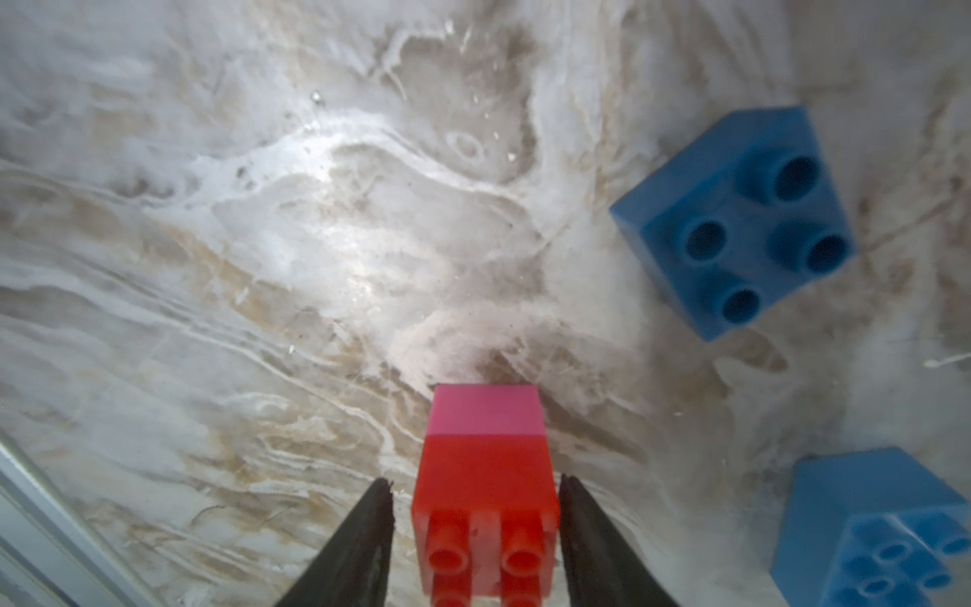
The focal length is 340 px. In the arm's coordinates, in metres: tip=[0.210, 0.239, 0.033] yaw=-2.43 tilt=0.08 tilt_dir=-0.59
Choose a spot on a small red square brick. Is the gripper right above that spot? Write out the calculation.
Small red square brick: pixel (486, 505)
Where the gripper would land: (480, 495)
Offset right in the image ≈ 0.002 m
Offset up in the image ≈ 0.016 m (measured parallel to the ground, though from here the point appears below the landing spot)
Image right, in the arm's axes = (cos(yaw), sin(yaw)) = (cos(-2.43), sin(-2.43)) = (-0.757, -0.653)
Image up, in the arm's axes = (-sin(yaw), cos(yaw)) = (0.653, -0.757)
Move = offset right · image right + offset up · image up = 0.002 · (-0.757, -0.653) + 0.016 · (0.653, -0.757) = (0.009, -0.013) m
Target = tip + move = (0.210, 0.239) + (0.009, -0.013) = (0.219, 0.226) m
Length of the move = √(0.009² + (-0.013)²) = 0.016 m
Lined up (within 0.02 m)? 0.016 < 0.02, so yes
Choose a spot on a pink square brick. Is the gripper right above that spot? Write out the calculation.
Pink square brick: pixel (486, 410)
Where the gripper would land: (480, 495)
Offset right in the image ≈ 0.002 m
Offset up in the image ≈ 0.019 m
Image right, in the arm's axes = (cos(yaw), sin(yaw)) = (cos(-2.43), sin(-2.43)) = (-0.757, -0.653)
Image up, in the arm's axes = (-sin(yaw), cos(yaw)) = (0.653, -0.757)
Move = offset right · image right + offset up · image up = 0.002 · (-0.757, -0.653) + 0.019 · (0.653, -0.757) = (0.011, -0.016) m
Target = tip + move = (0.210, 0.239) + (0.011, -0.016) = (0.221, 0.223) m
Length of the move = √(0.011² + (-0.016)²) = 0.019 m
Lined up (within 0.02 m)? 0.019 < 0.02, so yes
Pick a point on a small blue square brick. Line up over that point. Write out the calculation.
Small blue square brick: pixel (736, 225)
Where the gripper would land: (480, 495)
Offset right in the image ≈ 0.049 m
Offset up in the image ≈ 0.070 m
Image right, in the arm's axes = (cos(yaw), sin(yaw)) = (cos(-2.43), sin(-2.43)) = (-0.757, -0.653)
Image up, in the arm's axes = (-sin(yaw), cos(yaw)) = (0.653, -0.757)
Move = offset right · image right + offset up · image up = 0.049 · (-0.757, -0.653) + 0.070 · (0.653, -0.757) = (0.009, -0.085) m
Target = tip + move = (0.210, 0.239) + (0.009, -0.085) = (0.219, 0.154) m
Length of the move = √(0.009² + (-0.085)²) = 0.085 m
Lined up already (within 0.02 m)? 0.085 ≥ 0.02, so no
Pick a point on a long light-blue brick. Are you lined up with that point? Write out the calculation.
Long light-blue brick: pixel (883, 530)
Where the gripper would land: (480, 495)
Offset right in the image ≈ 0.116 m
Offset up in the image ≈ -0.011 m
Image right, in the arm's axes = (cos(yaw), sin(yaw)) = (cos(-2.43), sin(-2.43)) = (-0.757, -0.653)
Image up, in the arm's axes = (-sin(yaw), cos(yaw)) = (0.653, -0.757)
Move = offset right · image right + offset up · image up = 0.116 · (-0.757, -0.653) + (-0.011) · (0.653, -0.757) = (-0.095, -0.067) m
Target = tip + move = (0.210, 0.239) + (-0.095, -0.067) = (0.115, 0.172) m
Length of the move = √((-0.095)² + (-0.067)²) = 0.116 m
Lined up (within 0.02 m)? 0.116 ≥ 0.02, so no
